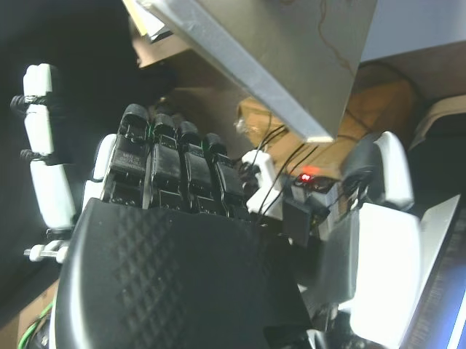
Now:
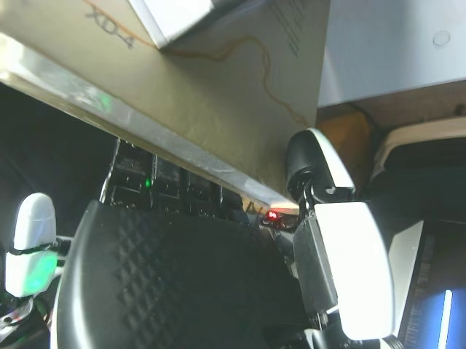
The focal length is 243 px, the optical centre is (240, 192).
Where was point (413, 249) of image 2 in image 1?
[446, 222]
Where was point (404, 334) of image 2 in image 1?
[427, 297]
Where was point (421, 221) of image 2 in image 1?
[458, 195]
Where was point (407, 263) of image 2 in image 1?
[437, 235]
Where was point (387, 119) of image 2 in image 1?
[435, 88]
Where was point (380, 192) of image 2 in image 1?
[418, 163]
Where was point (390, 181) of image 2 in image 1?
[430, 152]
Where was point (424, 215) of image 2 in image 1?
[462, 189]
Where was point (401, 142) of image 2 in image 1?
[448, 112]
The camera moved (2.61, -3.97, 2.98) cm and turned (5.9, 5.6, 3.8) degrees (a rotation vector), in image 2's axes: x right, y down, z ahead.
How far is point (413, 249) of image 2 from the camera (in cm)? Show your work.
In image 1: (446, 222)
Lens distortion: too large to triangulate
Depth ≈ 59.8 cm
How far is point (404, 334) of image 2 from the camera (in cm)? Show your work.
In image 1: (427, 297)
Lens distortion: too large to triangulate
Depth ≈ 45.5 cm
